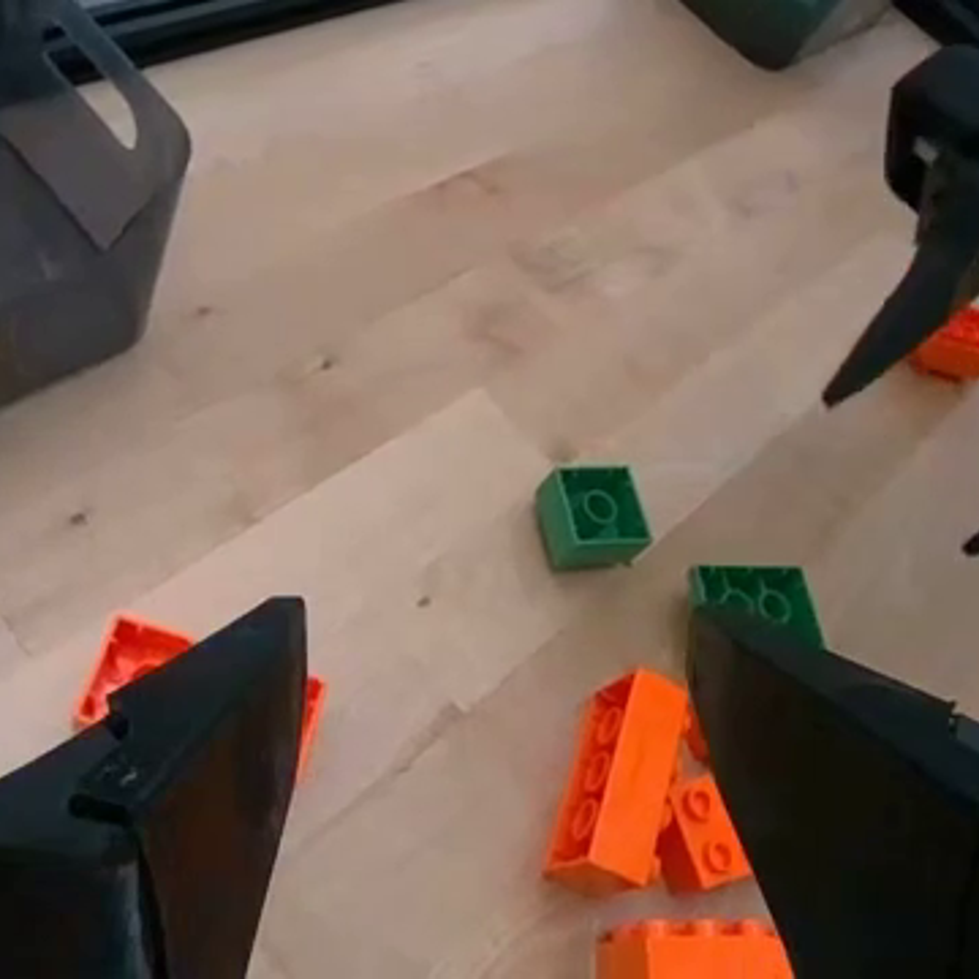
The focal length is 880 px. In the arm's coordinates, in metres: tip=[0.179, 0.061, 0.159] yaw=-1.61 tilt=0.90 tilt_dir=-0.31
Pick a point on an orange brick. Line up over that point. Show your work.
Orange brick: pixel (705, 860)
Where the gripper would land: (260, 845)
Offset right in the image ~ 0.134 m
Offset up in the image ~ -0.003 m
Image right, in the arm's axes = (cos(yaw), sin(yaw)) = (cos(-1.61), sin(-1.61)) = (-0.039, -0.999)
Image up, in the arm's axes = (-sin(yaw), cos(yaw)) = (0.999, -0.039)
Move = offset right * image right + offset up * image up = 0.134 * (-0.039, -0.999) + (-0.003) * (0.999, -0.039) = (-0.008, -0.134) m
New position = tip + move = (0.179, 0.061) + (-0.008, -0.134) = (0.171, -0.073) m
Distance to move = sqrt((-0.008)**2 + (-0.134)**2) = 0.134 m
Lined up before moving (within 0.02 m)? 0.134 >= 0.02, so no
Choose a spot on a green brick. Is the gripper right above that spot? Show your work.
Green brick: pixel (588, 504)
Where the gripper would land: (260, 845)
Offset right in the image ~ 0.111 m
Offset up in the image ~ 0.123 m
Image right, in the arm's axes = (cos(yaw), sin(yaw)) = (cos(-1.61), sin(-1.61)) = (-0.039, -0.999)
Image up, in the arm's axes = (-sin(yaw), cos(yaw)) = (0.999, -0.039)
Move = offset right * image right + offset up * image up = 0.111 * (-0.039, -0.999) + 0.123 * (0.999, -0.039) = (0.119, -0.116) m
New position = tip + move = (0.179, 0.061) + (0.119, -0.116) = (0.298, -0.055) m
Distance to move = sqrt(0.119**2 + (-0.116)**2) = 0.166 m
Lined up (within 0.02 m)? 0.166 >= 0.02, so no
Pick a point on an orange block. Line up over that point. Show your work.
Orange block: pixel (637, 711)
Where the gripper would land: (260, 845)
Offset right in the image ~ 0.110 m
Offset up in the image ~ 0.039 m
Image right, in the arm's axes = (cos(yaw), sin(yaw)) = (cos(-1.61), sin(-1.61)) = (-0.039, -0.999)
Image up, in the arm's axes = (-sin(yaw), cos(yaw)) = (0.999, -0.039)
Move = offset right * image right + offset up * image up = 0.110 * (-0.039, -0.999) + 0.039 * (0.999, -0.039) = (0.035, -0.111) m
New position = tip + move = (0.179, 0.061) + (0.035, -0.111) = (0.214, -0.050) m
Distance to move = sqrt(0.035**2 + (-0.111)**2) = 0.116 m
Lined up before moving (within 0.02 m)? 0.116 >= 0.02, so no
